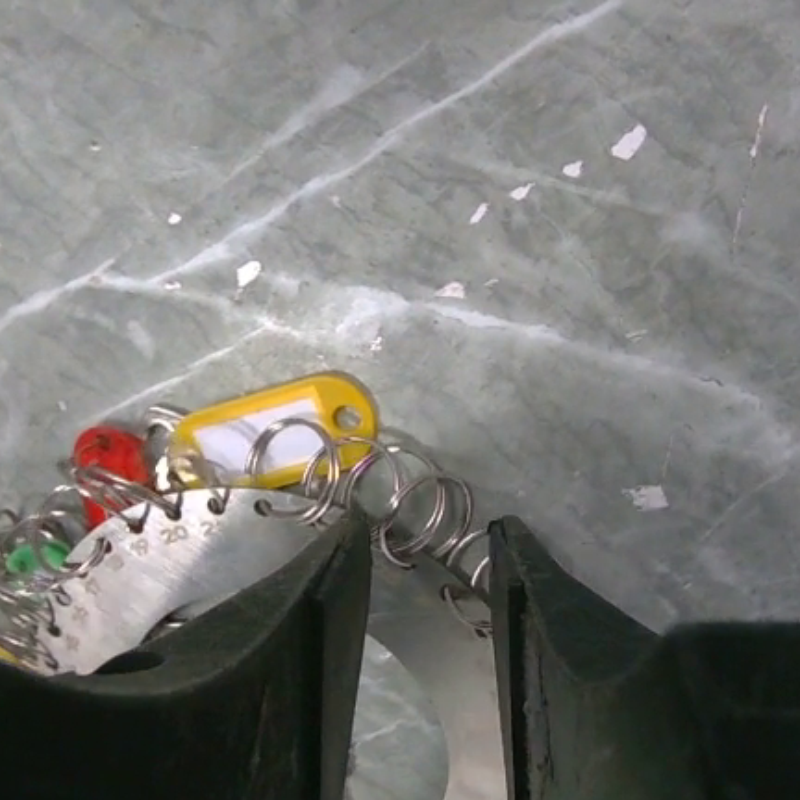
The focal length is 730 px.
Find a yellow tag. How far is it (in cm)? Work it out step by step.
Location: (225, 430)
Edge pixels: (261, 392), (290, 484)
Size in pixels = √((290 − 261)² + (484 − 392)²) = 96 px
True size ≈ 2.2 cm
Depth = focal length × true size / size in pixels = 730 × 2.2 / 96 = 16.7 cm
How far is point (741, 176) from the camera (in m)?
0.131
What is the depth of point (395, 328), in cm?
15.4
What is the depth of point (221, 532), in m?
0.174
